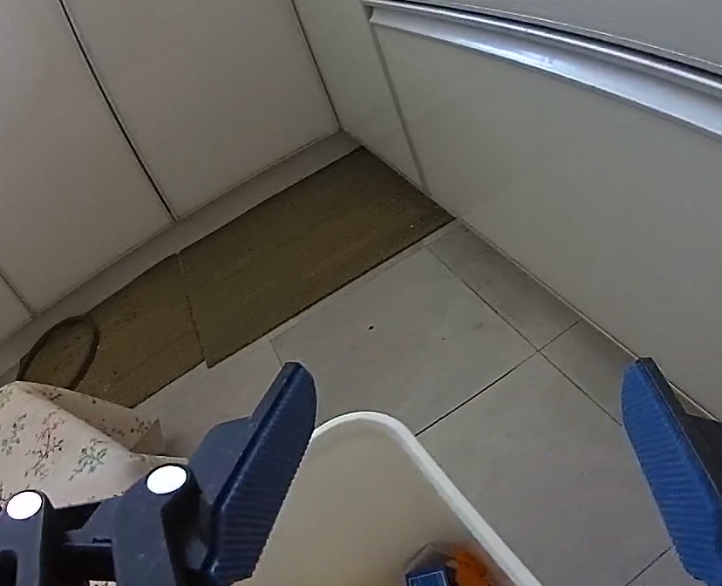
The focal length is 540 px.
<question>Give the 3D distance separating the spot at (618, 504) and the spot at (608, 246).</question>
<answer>About 0.266 metres</answer>
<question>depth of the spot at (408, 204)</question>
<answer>About 0.949 metres</answer>
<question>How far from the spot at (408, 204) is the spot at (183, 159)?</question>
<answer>About 0.452 metres</answer>
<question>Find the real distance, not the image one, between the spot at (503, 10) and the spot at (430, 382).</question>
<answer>About 0.452 metres</answer>
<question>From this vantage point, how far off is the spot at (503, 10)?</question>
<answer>About 0.363 metres</answer>
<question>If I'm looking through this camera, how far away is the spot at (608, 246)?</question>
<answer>About 0.418 metres</answer>
